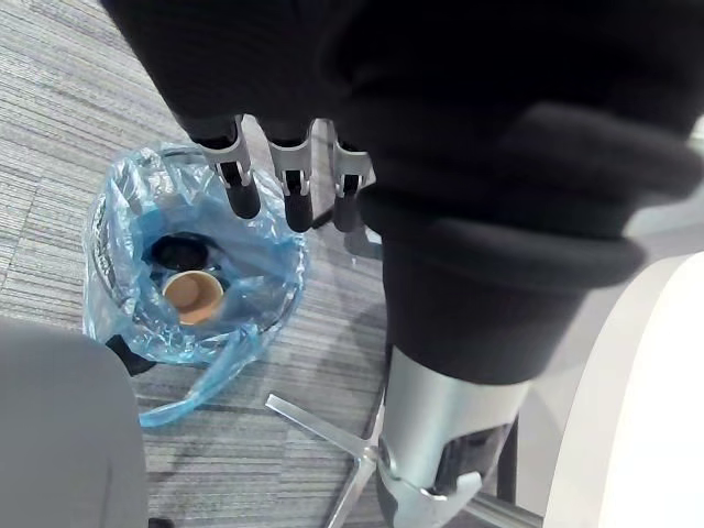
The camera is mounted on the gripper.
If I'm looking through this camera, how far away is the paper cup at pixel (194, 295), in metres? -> Roughly 0.516 m from the viewpoint.
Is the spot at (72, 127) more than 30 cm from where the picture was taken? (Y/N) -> Y.
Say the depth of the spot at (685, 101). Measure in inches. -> 1.7 in or so.
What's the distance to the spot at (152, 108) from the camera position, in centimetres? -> I'd estimate 57.4 cm.
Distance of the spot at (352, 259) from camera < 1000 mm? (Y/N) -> Y.
